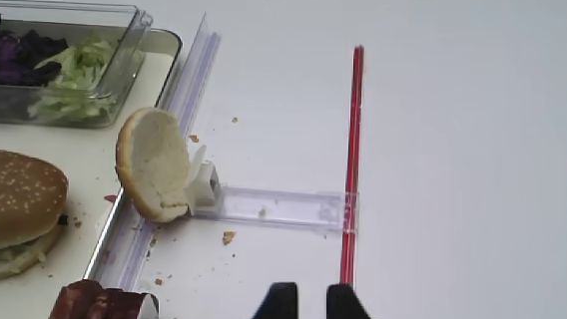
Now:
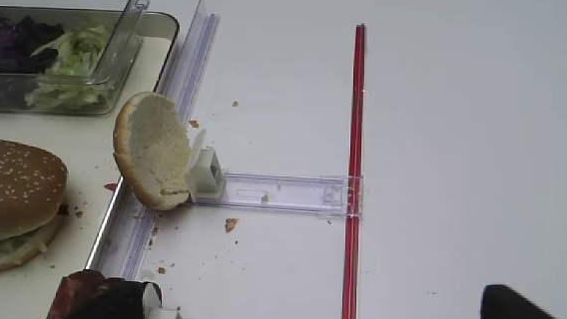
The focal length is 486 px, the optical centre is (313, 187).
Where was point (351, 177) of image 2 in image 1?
[348, 194]
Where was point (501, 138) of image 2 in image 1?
[494, 157]
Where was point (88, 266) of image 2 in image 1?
[86, 276]
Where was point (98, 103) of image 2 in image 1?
[99, 116]
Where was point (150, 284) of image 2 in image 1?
[148, 295]
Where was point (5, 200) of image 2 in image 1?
[6, 210]
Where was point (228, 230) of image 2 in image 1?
[225, 243]
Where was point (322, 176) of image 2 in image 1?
[319, 192]
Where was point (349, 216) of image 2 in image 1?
[346, 232]
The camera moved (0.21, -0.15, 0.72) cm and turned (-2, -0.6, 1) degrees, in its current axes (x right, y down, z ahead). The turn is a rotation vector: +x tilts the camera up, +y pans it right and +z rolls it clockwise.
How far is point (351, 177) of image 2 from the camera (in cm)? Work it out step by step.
Same point in image 1: (348, 194)
Lens distortion: small
With the camera's turn undone = (348, 194) rotated by (2, 0.6, -1) degrees = (353, 176)
Parallax in x = 353 - 351 = 2 px, too small to triangulate
Depth ≈ 41.7 cm
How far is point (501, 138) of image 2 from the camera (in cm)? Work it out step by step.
Same point in image 1: (494, 157)
Lens distortion: small
With the camera's turn undone = (494, 157) rotated by (2, 0.6, -1) degrees = (500, 137)
Parallax in x = 500 - 501 = -1 px, too small to triangulate
Depth ≈ 44.4 cm
